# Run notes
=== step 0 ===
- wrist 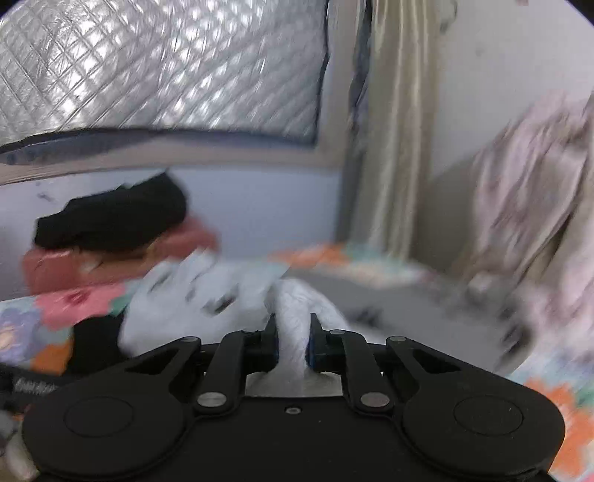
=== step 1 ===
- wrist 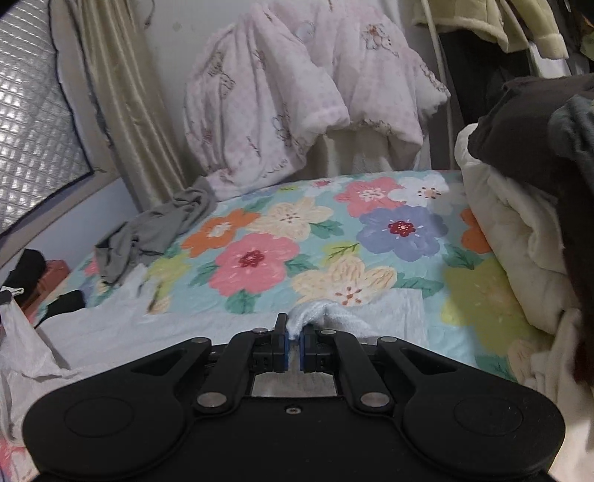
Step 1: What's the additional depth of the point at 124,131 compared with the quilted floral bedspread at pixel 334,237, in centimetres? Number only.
52.6

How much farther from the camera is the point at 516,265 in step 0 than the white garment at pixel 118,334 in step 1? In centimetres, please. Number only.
10.3

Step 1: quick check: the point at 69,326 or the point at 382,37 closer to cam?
point at 69,326

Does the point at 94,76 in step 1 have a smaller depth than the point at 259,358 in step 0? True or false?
false

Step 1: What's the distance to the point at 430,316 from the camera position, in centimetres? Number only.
28.1

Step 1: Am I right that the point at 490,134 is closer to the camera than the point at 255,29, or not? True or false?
true

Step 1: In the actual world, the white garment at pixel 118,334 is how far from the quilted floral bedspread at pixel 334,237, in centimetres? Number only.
41.2

